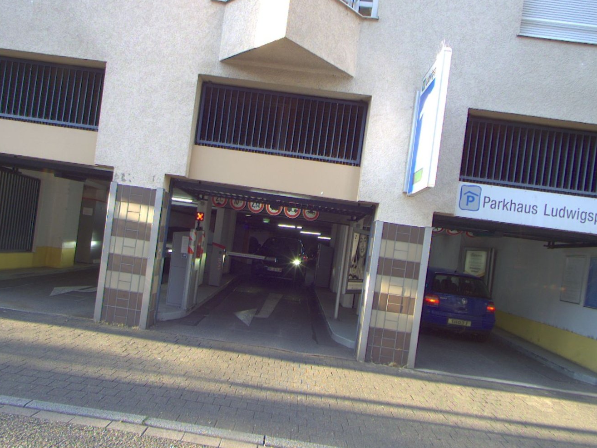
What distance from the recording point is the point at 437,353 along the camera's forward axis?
8148mm

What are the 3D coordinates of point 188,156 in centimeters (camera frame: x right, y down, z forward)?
(-166, -97, 671)

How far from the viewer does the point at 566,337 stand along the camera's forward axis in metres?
8.83

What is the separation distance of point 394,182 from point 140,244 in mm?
3848

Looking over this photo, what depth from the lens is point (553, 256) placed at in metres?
9.69

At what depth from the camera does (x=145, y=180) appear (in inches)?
262

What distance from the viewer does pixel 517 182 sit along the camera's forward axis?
27.5 ft

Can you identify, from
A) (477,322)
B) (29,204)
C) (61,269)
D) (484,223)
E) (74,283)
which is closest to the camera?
(484,223)

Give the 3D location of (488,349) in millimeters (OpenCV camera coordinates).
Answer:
(3881, 2480, 9295)

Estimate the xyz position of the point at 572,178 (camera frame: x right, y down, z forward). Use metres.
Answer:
(4.90, -0.76, 8.41)

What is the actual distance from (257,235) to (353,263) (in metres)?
25.6

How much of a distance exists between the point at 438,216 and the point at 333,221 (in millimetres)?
8028

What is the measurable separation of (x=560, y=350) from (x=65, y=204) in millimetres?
11787

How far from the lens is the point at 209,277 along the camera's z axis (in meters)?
11.8

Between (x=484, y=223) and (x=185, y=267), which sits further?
(x=185, y=267)

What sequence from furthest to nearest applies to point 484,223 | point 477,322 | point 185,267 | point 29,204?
point 29,204
point 477,322
point 185,267
point 484,223

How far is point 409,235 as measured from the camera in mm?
6627

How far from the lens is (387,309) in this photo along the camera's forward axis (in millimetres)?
6549

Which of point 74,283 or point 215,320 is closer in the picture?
point 215,320

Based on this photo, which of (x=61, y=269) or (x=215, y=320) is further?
(x=61, y=269)

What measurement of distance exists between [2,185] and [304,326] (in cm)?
714

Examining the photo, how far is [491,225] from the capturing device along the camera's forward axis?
7.12 meters

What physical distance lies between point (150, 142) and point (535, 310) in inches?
341
